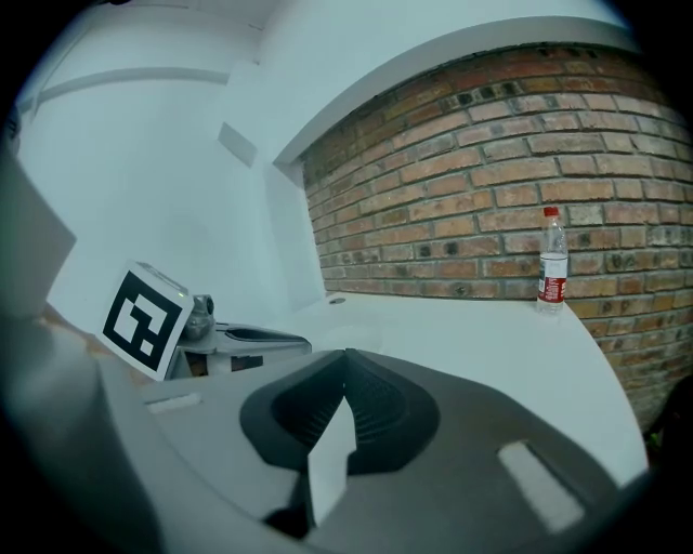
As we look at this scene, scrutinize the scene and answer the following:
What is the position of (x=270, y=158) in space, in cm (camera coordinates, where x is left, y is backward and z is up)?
(35.8, -62.2, 53.7)

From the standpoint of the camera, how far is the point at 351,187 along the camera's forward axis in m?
0.571

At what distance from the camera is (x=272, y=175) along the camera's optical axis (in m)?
0.641

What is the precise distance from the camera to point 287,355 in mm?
146

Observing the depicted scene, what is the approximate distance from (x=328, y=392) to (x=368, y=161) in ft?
2.038

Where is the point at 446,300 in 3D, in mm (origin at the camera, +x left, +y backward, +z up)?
(-293, -438, -76)

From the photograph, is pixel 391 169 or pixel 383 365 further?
pixel 391 169

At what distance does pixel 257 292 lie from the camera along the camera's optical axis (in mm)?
705

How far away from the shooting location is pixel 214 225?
58.4cm

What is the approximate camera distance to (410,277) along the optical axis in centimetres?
50.7

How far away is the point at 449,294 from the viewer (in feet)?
1.427

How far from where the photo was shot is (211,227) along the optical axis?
0.575 meters

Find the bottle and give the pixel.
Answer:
[552, 260]

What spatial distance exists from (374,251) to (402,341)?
342 millimetres

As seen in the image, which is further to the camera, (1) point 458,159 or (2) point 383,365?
(1) point 458,159

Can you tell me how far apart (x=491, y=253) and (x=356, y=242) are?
439 mm

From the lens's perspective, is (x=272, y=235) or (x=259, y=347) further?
(x=272, y=235)

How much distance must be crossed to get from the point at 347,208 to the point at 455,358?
0.579 metres
